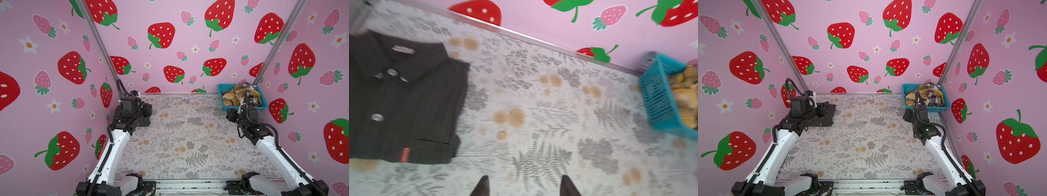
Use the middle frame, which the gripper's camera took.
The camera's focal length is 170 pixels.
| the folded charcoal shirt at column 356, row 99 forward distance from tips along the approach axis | 19.9 centimetres |
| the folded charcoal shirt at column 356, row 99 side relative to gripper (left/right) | left |
